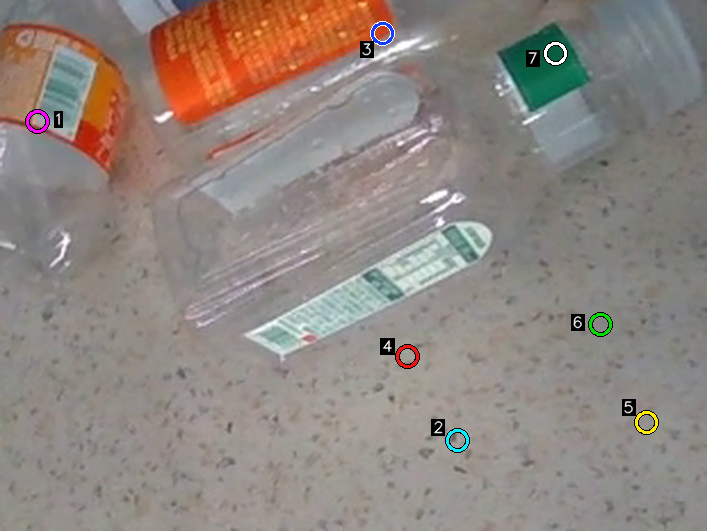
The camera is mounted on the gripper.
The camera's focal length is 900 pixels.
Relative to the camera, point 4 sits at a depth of 28.8 cm.
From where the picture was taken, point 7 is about 24.8 cm away.
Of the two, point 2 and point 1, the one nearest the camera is point 2.
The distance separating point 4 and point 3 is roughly 10.2 cm.
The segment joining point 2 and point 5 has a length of 5.6 cm.
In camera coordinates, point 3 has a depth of 27.2 cm.
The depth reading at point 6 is 26.6 cm.
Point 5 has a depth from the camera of 25.2 cm.
